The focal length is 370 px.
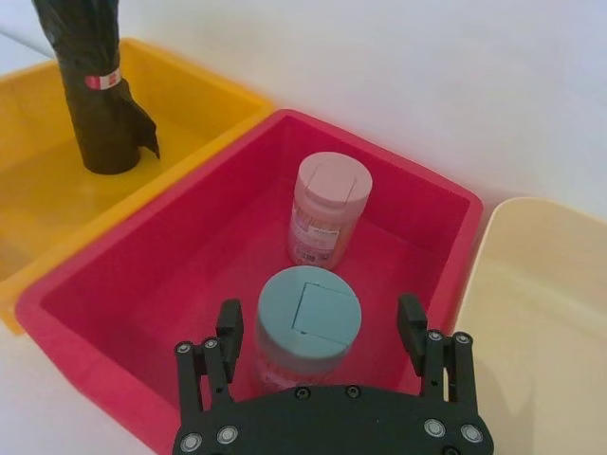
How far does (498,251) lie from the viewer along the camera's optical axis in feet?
1.024

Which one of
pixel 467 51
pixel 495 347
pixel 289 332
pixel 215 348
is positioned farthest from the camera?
pixel 495 347

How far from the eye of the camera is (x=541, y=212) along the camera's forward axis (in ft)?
0.921

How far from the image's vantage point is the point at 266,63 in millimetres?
334

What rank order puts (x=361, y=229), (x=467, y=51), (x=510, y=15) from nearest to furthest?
1. (x=510, y=15)
2. (x=467, y=51)
3. (x=361, y=229)

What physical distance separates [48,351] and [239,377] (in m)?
0.108

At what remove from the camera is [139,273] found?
0.763ft

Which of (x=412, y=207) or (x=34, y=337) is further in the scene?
(x=412, y=207)

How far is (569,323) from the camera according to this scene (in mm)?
298

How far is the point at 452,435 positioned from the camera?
9.6 centimetres

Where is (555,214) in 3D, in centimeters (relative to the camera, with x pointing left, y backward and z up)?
(-18.9, -27.8, 1.0)

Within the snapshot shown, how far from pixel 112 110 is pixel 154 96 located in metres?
0.102

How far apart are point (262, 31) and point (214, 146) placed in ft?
0.403

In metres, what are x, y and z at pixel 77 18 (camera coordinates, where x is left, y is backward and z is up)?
(0.141, -0.228, 0.129)

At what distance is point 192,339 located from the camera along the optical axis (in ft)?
0.801

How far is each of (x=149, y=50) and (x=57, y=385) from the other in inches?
11.62

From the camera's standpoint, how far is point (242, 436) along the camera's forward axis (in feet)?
0.327

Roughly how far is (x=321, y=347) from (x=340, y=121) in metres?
0.225

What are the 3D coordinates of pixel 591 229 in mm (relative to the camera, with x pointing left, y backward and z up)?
(-211, -272, -2)

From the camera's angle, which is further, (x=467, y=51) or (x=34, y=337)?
(x=467, y=51)

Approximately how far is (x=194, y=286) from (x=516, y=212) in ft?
0.808

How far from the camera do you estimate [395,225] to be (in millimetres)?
322

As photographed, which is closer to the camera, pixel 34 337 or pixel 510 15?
pixel 34 337
